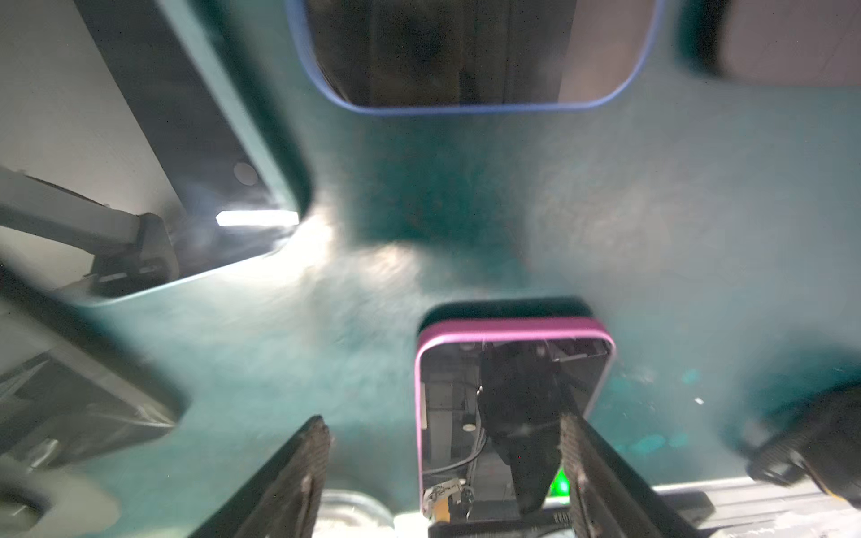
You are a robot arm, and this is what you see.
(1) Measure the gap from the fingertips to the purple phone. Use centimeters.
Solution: Roughly 3.0 cm
